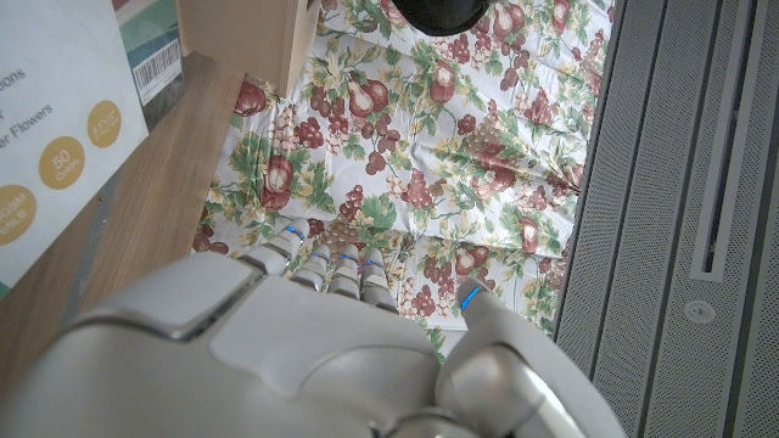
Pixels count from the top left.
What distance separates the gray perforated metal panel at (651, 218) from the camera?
roughly 115.9 cm
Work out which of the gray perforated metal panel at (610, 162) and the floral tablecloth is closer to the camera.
the floral tablecloth
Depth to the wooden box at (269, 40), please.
roughly 26.6 cm
